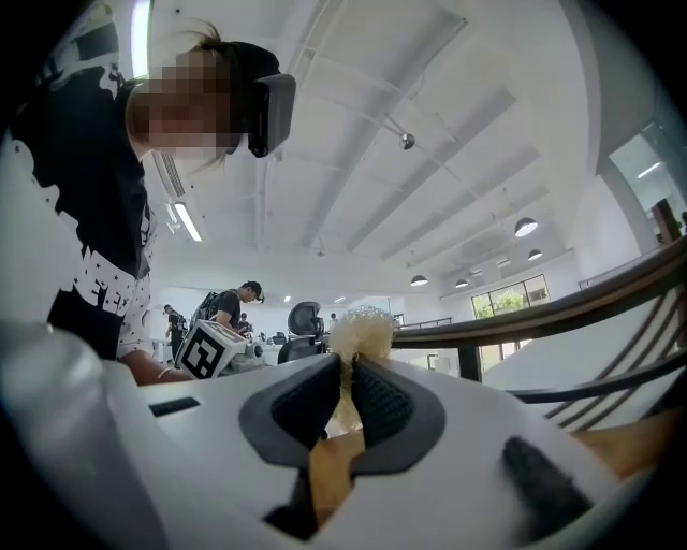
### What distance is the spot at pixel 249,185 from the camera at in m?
2.58 m

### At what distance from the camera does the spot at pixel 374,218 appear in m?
4.39 m

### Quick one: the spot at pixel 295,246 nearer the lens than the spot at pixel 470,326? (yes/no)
no

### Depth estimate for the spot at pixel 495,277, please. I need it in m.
4.90 m

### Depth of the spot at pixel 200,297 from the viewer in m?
4.10 m

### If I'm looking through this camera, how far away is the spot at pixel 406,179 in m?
3.15 m

